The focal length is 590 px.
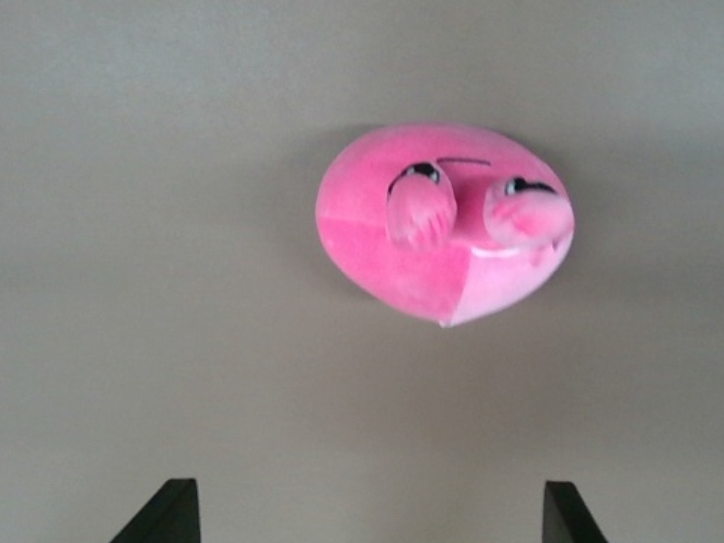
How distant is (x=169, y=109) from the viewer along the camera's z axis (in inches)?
19.52

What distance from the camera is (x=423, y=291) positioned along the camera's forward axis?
0.405m

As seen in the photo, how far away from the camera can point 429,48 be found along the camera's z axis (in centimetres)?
47.4

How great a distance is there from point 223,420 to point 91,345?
0.461 feet

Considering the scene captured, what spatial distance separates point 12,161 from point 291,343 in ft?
0.915

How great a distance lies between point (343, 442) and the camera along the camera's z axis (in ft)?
1.897

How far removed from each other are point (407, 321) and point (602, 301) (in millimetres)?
183

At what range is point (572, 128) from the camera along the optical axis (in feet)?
1.592

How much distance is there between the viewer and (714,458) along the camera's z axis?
1.861 ft

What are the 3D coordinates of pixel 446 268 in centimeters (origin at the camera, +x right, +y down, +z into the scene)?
(5.6, -0.2, 38.2)

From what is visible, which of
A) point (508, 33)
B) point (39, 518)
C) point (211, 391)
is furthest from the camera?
point (39, 518)

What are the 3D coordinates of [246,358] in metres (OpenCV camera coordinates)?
(-0.108, 0.083, 0.557)

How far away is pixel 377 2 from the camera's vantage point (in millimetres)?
466

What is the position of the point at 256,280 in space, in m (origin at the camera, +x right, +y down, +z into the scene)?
(-0.094, 0.009, 0.534)

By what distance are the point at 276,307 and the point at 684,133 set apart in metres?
0.389

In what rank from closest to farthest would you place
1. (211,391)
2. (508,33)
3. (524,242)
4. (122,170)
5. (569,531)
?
(569,531)
(524,242)
(508,33)
(122,170)
(211,391)

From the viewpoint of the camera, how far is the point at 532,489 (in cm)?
58.6

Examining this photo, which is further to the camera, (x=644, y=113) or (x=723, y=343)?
(x=723, y=343)

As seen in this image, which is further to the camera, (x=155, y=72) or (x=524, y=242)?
(x=155, y=72)

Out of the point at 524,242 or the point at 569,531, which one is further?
the point at 524,242

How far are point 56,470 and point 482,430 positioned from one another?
429 mm

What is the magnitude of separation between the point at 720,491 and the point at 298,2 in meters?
0.626

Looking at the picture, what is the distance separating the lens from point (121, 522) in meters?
0.615
